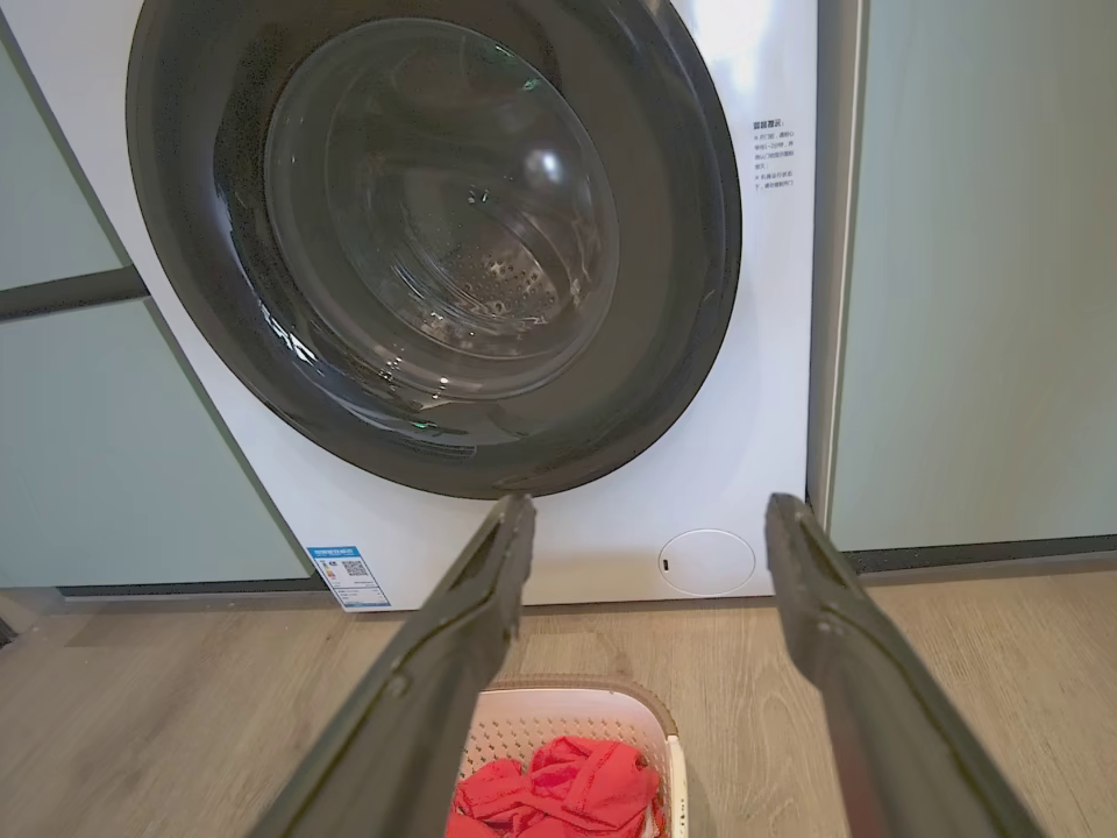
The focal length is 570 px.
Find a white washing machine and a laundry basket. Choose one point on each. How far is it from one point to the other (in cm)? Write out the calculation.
White washing machine: pixel (456, 199), depth ≈ 48.2 cm
Laundry basket: pixel (534, 711), depth ≈ 51.1 cm
Offset in the image plane ≈ 45.2 cm
Depth offset = 51.1 − 48.2 = 2.9 cm
Distance = √(offset in the image plane² + depth offset²) = √(45.2² + 2.9²) = 45.3 cm
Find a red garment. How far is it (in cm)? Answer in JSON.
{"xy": [585, 789], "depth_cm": 47.0}
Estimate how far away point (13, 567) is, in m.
0.78
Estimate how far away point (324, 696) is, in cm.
68.6
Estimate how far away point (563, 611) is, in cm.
74.3
